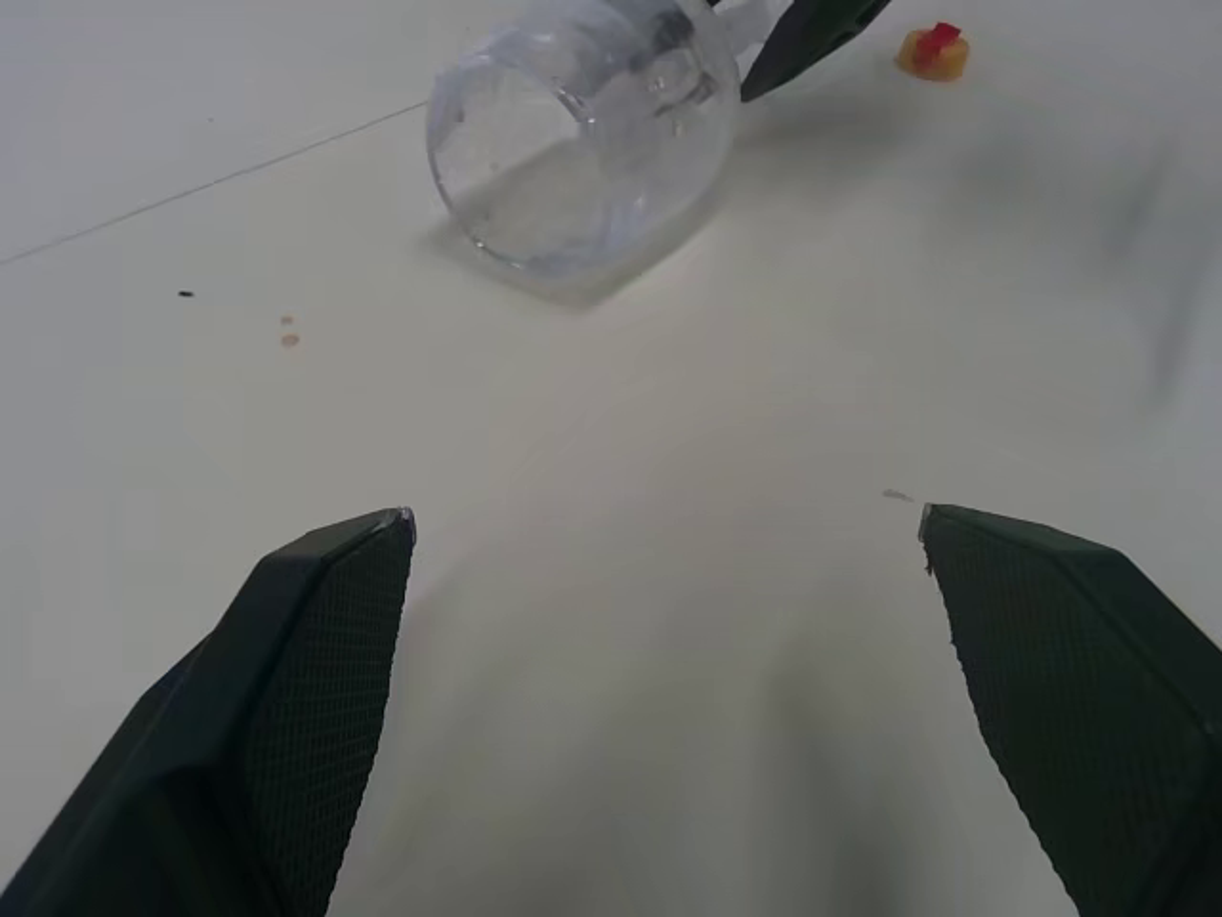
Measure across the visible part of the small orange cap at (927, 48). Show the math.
Physical size ≈ 2.7 cm
Endpoints: (904, 42), (967, 60)
Size in the image = sqrt((967 - 904)^2 + (60 - 42)^2) = 66 px
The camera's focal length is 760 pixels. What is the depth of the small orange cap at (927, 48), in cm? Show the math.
Depth = focal length * physical size / size in the image = 760 * 2.7 / 66 = 31.1 cm
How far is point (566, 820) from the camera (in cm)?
11.5
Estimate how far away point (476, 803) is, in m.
0.111
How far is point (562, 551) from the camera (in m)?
0.152
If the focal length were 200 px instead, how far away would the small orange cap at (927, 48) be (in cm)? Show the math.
Depth = focal length * physical size / size in the image = 200 * 2.7 / 66 = 8.2 cm
